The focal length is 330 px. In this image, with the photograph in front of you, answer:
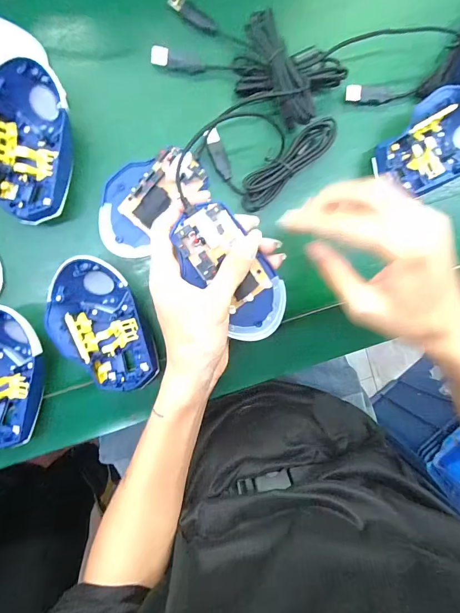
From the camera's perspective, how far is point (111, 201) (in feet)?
1.014

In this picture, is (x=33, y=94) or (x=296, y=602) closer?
(x=296, y=602)

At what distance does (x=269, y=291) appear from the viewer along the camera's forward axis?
0.275 meters

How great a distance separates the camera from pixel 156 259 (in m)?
0.256

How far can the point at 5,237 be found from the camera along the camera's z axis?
0.299 m

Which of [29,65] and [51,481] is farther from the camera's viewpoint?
[51,481]

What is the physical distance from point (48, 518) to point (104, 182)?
2.160 feet

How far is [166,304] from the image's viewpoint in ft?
0.822

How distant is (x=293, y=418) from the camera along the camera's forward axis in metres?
0.354

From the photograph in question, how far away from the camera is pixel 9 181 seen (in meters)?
0.287

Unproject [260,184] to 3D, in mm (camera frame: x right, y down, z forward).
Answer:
(29, -114, 310)

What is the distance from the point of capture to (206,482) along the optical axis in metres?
0.326

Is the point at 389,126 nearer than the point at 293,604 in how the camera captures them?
No

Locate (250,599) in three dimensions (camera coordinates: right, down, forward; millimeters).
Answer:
(13, 189, 216)

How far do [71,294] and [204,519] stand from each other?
23.4cm

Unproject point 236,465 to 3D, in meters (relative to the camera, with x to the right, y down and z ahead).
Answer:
(0.007, 0.155, 0.328)

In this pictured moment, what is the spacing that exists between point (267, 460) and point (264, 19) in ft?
1.306

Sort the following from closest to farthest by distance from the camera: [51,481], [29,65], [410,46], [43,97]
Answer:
[29,65] < [43,97] < [410,46] < [51,481]

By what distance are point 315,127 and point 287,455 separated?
31.6 centimetres

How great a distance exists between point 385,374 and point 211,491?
0.955m

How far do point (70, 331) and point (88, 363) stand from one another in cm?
3.1

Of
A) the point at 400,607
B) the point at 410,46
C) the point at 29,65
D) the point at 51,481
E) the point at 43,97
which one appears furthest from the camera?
the point at 51,481

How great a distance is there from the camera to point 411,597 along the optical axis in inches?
7.77
